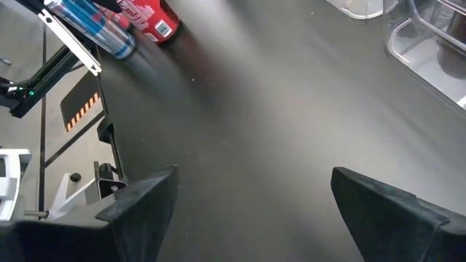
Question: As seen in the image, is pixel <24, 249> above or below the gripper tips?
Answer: below

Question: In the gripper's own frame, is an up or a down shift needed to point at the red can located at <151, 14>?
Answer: up

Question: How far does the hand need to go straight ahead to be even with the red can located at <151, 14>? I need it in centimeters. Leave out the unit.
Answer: 31.0

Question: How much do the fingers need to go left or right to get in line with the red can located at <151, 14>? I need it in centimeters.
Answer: 13.9 to the left

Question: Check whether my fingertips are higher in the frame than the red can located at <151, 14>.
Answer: no

